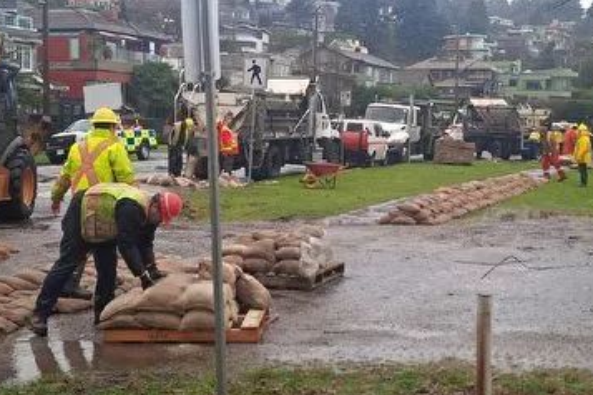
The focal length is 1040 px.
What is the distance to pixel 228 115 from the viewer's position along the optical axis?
28507 mm

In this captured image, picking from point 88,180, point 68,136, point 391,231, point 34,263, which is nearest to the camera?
point 88,180

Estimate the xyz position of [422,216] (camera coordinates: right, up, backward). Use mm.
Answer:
(2094, -317, -17107)

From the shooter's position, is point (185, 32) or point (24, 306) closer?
point (185, 32)

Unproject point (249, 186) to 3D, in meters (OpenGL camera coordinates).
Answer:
(-1.10, 0.26, -24.75)

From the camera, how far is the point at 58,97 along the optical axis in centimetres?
5560

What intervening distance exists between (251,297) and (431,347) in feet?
5.40

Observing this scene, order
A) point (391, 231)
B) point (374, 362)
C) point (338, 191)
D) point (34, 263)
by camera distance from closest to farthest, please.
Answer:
1. point (374, 362)
2. point (34, 263)
3. point (391, 231)
4. point (338, 191)

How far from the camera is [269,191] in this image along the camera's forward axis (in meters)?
23.3

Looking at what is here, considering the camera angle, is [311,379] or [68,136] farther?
[68,136]

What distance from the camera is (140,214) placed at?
27.6 feet

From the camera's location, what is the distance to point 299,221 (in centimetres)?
1732

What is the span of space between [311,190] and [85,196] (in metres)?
15.6

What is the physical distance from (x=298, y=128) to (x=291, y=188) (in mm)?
7291

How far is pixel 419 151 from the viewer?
44.1m

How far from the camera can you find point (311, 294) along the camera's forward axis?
10.5 m

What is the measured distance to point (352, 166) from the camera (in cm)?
3503

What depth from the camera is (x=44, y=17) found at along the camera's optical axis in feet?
132

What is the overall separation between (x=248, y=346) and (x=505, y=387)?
90.2 inches

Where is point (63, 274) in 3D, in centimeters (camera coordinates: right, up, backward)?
(-187, -62, -845)

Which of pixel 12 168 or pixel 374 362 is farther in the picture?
pixel 12 168

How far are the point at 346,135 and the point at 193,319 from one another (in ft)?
90.6

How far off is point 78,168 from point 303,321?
7.78 feet
